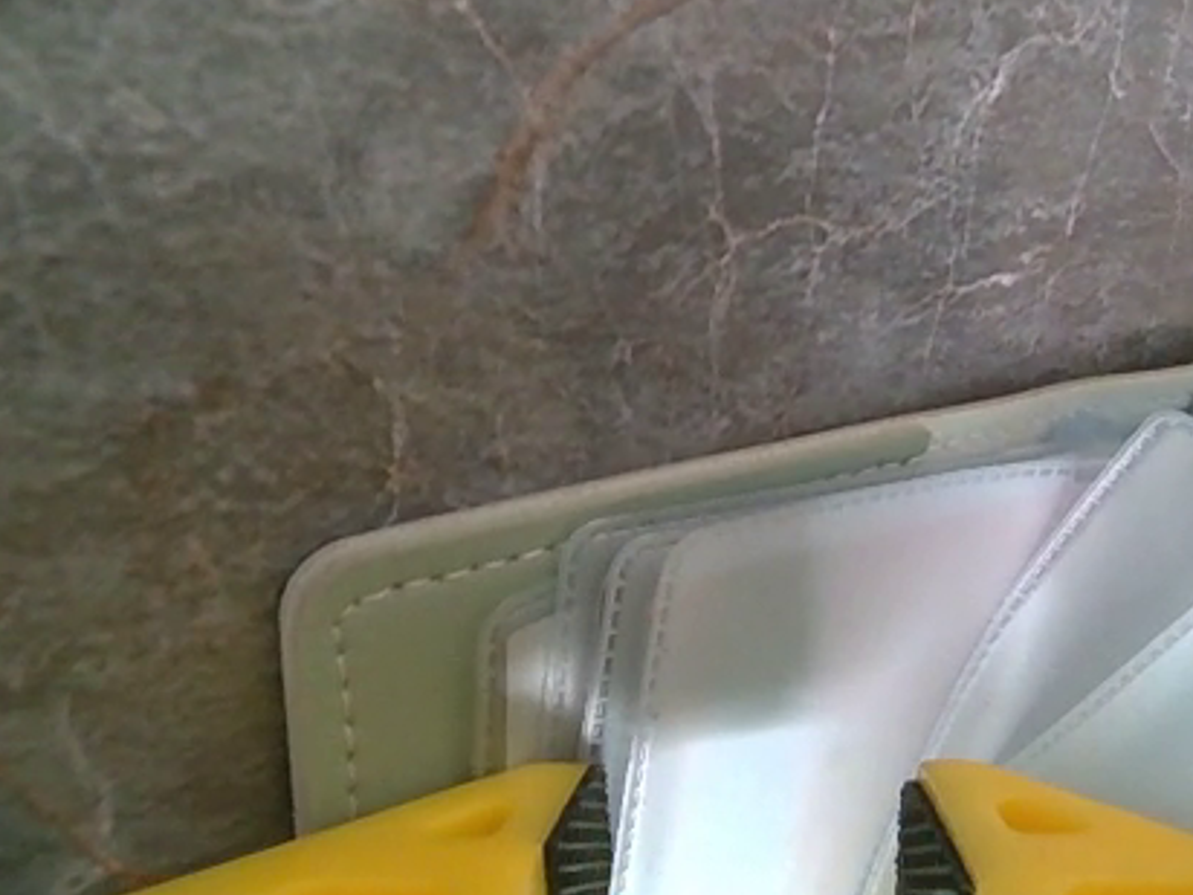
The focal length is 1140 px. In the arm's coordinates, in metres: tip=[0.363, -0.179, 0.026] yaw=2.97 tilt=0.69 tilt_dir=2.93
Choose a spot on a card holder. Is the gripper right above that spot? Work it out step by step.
Card holder: at (403, 664)
Spot straight below the gripper: (696, 761)
Offset right in the picture: about -0.022 m
Offset up in the picture: about 0.020 m
Picture right, in the arm's axes = (cos(yaw), sin(yaw)) = (cos(2.97), sin(2.97)) = (-0.985, 0.171)
Picture up, in the arm's axes = (-sin(yaw), cos(yaw)) = (-0.171, -0.985)
Move = offset right * picture right + offset up * picture up = -0.022 * (-0.985, 0.171) + 0.020 * (-0.171, -0.985) = (0.018, -0.023) m
Goal = tip + move = (0.363, -0.179) + (0.018, -0.023) = (0.381, -0.202) m
Distance to move = sqrt(0.018^2 + (-0.023)^2) = 0.029 m
Lined up (within 0.02 m)? 0.029 >= 0.02, so no
